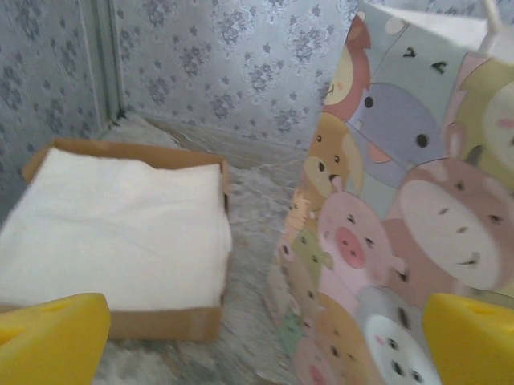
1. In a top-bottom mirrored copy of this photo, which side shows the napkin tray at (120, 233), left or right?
left
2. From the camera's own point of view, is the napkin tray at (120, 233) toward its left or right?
left
